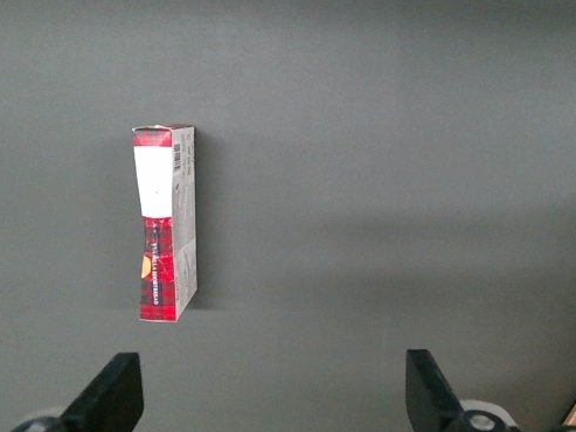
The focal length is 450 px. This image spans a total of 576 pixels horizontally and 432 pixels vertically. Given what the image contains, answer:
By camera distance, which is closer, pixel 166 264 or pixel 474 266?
pixel 166 264

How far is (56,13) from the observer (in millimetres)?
499

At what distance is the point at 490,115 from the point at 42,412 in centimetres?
70.5

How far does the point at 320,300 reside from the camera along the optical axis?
56.4cm

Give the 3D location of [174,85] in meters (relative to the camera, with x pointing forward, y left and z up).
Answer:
(0.511, 0.127, 0.146)

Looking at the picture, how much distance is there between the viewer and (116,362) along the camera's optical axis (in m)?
0.133

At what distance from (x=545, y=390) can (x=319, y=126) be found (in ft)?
1.489

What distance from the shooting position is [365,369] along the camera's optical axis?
58.2 centimetres

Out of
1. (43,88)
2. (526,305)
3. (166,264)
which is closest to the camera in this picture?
(166,264)

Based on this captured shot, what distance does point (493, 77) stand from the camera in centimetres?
50.0

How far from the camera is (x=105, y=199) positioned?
0.542m

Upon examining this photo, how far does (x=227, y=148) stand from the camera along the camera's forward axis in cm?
52.6

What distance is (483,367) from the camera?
579 millimetres

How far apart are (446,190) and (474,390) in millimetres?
285

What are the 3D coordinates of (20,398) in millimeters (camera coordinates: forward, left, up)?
(607, 351, -240)

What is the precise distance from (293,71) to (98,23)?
0.722 ft

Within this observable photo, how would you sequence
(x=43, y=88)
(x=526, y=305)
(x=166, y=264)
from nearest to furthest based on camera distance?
(x=166, y=264)
(x=43, y=88)
(x=526, y=305)

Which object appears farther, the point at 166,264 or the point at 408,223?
the point at 408,223

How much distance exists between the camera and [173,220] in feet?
1.498

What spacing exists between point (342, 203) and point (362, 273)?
0.091m

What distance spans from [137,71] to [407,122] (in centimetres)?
30.9

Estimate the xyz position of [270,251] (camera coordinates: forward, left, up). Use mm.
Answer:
(552, 21, -43)

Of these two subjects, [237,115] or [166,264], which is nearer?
[166,264]
